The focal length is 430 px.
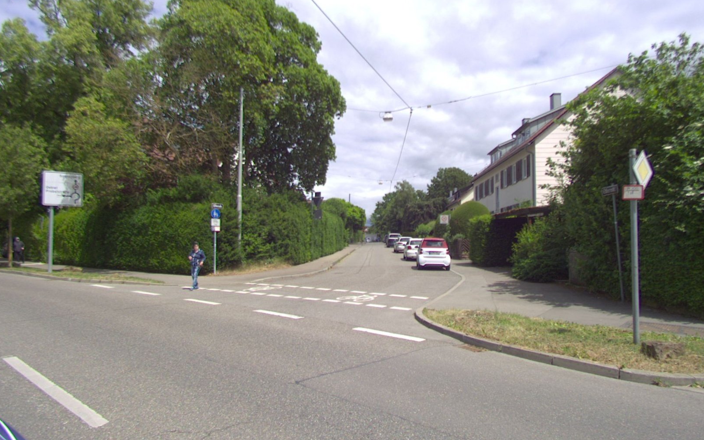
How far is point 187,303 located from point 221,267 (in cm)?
853

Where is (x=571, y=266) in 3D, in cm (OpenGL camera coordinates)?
(683, -141, -1334)

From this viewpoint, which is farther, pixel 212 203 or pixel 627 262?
pixel 212 203

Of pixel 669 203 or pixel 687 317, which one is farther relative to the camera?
pixel 669 203

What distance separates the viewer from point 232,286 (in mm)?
15609

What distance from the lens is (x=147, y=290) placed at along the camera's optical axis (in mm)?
14115

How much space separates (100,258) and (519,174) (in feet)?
86.5

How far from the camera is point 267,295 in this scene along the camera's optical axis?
12.8 meters

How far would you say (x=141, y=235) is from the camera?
2188 centimetres

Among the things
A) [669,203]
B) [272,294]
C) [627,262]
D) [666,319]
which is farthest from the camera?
[272,294]

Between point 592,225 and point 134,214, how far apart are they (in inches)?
823

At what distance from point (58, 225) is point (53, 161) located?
6224 mm

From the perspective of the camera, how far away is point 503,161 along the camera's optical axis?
32194mm

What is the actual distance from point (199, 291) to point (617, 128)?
12912 mm

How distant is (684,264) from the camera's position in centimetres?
861

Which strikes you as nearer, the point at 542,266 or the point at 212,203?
the point at 542,266

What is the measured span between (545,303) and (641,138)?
4.35 m

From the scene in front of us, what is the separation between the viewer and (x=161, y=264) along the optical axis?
20.4 meters

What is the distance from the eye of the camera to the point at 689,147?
875 centimetres

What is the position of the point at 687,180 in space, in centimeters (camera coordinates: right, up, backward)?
(672, 77, -858)

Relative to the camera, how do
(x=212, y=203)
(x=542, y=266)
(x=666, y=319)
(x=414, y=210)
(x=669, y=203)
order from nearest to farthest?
1. (x=666, y=319)
2. (x=669, y=203)
3. (x=542, y=266)
4. (x=212, y=203)
5. (x=414, y=210)

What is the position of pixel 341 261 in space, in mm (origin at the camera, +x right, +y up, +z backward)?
(-717, -2766, -29602)

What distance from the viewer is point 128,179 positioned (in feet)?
84.3
